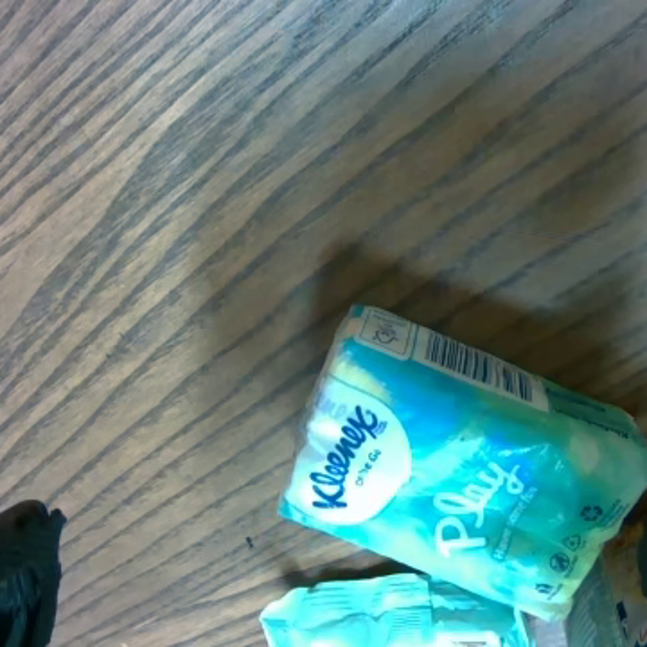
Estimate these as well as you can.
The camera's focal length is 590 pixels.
Operator: Quick one: lateral offset from the jaws to the mint-green crinkled plastic packet at pixel 469,469? A rough figure will do. Spell it out.
Robot: two centimetres to the right
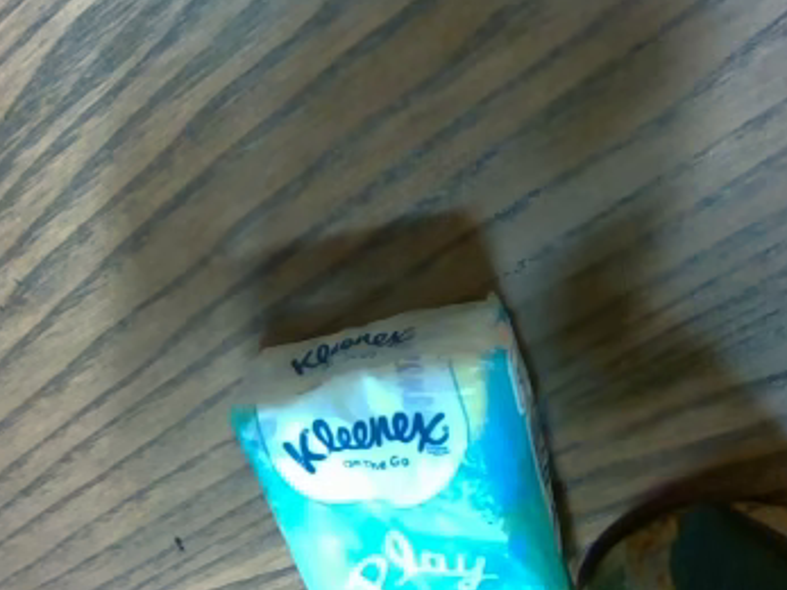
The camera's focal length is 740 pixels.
Operator: Quick one: lateral offset from the jaws to the mint-green crinkled plastic packet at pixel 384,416? A rough figure will do. Spell it out.
Robot: one centimetre to the right
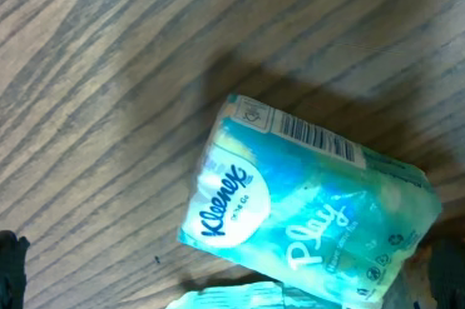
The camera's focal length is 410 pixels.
Operator: Quick one: lateral offset from the jaws to the mint-green crinkled plastic packet at pixel 311,209? A rough figure will do. Spell it out.
Robot: two centimetres to the right
